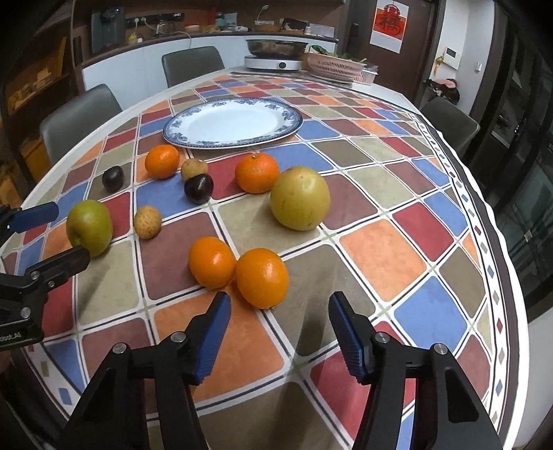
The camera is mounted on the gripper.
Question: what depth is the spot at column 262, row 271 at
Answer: Maybe 4.7 inches.

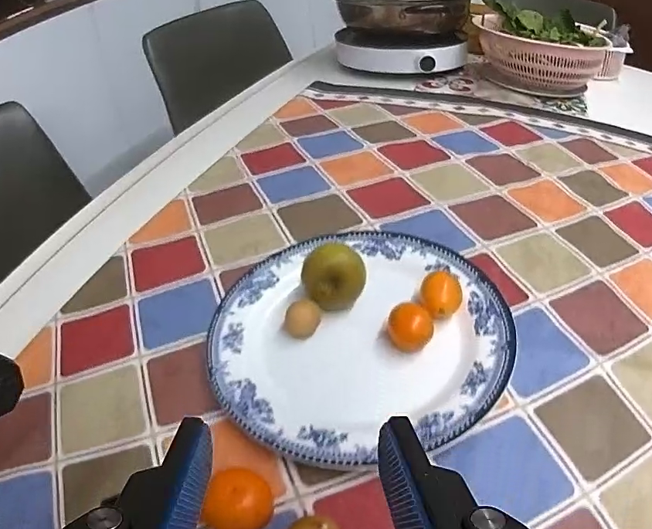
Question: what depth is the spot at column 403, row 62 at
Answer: Maybe 29.4 inches.

